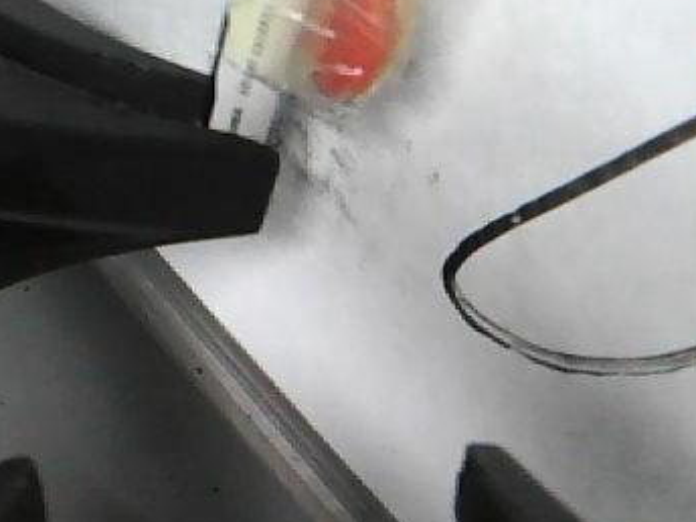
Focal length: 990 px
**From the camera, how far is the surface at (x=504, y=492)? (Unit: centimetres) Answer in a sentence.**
Looking through the camera, the surface at (x=504, y=492) is about 9.9 cm away.

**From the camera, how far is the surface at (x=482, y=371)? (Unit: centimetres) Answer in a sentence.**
Looking through the camera, the surface at (x=482, y=371) is about 21.2 cm away.

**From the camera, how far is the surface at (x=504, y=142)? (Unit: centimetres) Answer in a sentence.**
Looking through the camera, the surface at (x=504, y=142) is about 19.6 cm away.

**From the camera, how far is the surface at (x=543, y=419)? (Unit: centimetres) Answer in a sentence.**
Looking through the camera, the surface at (x=543, y=419) is about 20.6 cm away.

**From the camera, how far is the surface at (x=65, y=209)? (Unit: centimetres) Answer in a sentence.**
Looking through the camera, the surface at (x=65, y=209) is about 18.9 cm away.

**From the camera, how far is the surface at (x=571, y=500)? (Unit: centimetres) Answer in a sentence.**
Looking through the camera, the surface at (x=571, y=500) is about 20.6 cm away.

